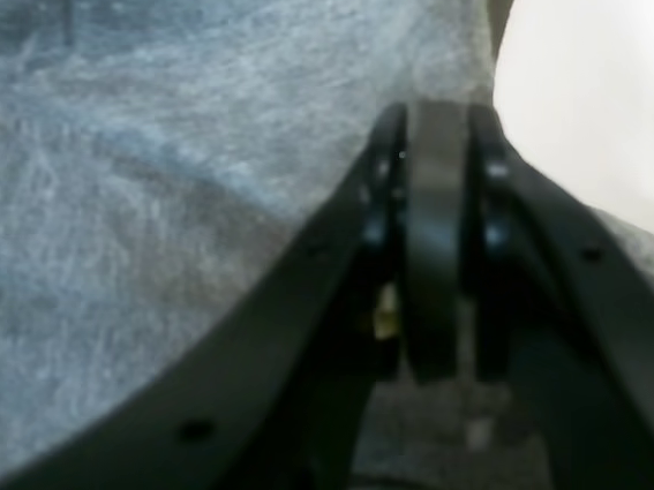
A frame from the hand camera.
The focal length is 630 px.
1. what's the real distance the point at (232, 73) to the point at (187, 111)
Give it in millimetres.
about 14mm
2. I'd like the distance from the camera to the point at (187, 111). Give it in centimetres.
about 16.0cm
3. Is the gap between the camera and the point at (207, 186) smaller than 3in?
no
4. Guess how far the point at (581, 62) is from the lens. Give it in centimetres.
about 14.8cm
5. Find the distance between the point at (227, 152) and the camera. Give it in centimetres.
about 15.7cm
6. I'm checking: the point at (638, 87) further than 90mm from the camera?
yes
